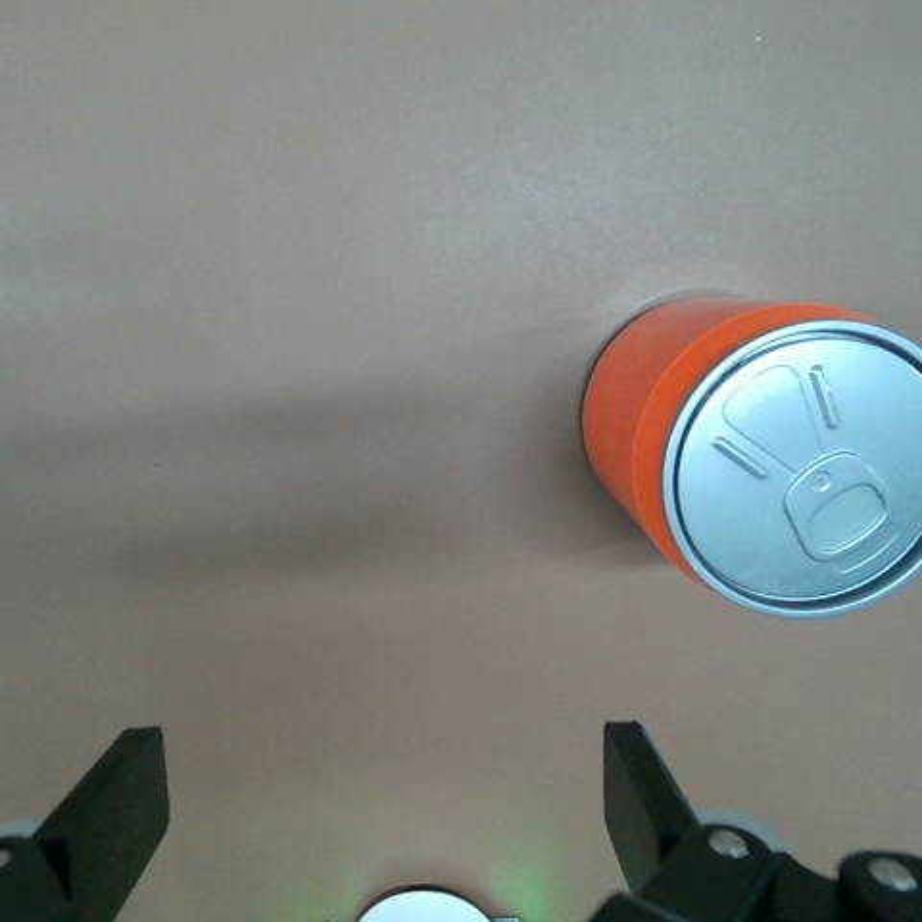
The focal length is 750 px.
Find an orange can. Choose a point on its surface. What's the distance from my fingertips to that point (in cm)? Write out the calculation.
Where the fingertips would meet: pixel (386, 734), depth ≈ 16.4 cm
Orange can: pixel (782, 442), depth ≈ 39.4 cm
Forward = object depth - fingertip depth = 39.4 - 16.4 = 23.0 cm
Right of the fingertips ≈ 19.6 cm
Down from the fingertips ≈ -7.1 cm
Straight-line distance = √(forward² + right² + down²) = √(23.0² + 19.6² + (-7.1)²) = 31.0 cm
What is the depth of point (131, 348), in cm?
59.2
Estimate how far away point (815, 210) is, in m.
0.558
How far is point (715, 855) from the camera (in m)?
0.102
